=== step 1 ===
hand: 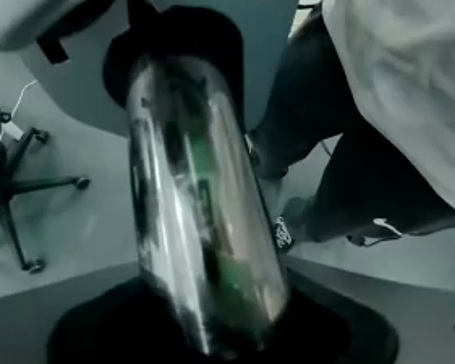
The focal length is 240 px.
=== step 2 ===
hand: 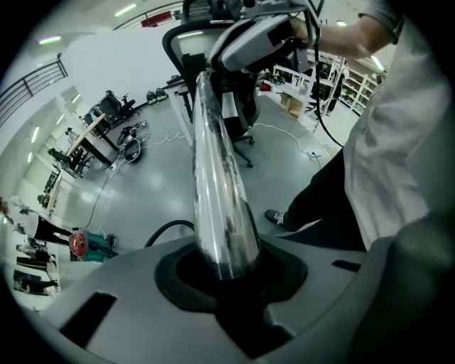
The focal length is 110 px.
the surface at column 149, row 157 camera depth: 137 cm.
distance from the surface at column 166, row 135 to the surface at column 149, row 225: 143 cm.
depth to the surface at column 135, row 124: 209 cm.
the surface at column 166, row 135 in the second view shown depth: 160 cm.
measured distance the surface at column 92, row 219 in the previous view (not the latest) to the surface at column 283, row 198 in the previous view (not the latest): 79 cm.
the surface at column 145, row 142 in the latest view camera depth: 161 cm.
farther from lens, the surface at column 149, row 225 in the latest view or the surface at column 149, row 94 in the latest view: The surface at column 149, row 94 in the latest view.
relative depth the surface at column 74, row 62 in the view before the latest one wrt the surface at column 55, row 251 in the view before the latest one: -81 cm.
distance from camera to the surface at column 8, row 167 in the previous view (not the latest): 85 cm.
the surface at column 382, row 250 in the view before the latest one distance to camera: 94 cm.
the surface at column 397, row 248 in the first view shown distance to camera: 94 cm.
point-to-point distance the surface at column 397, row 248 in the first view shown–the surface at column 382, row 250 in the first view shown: 7 cm.
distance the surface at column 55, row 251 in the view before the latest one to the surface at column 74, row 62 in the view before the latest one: 109 cm.
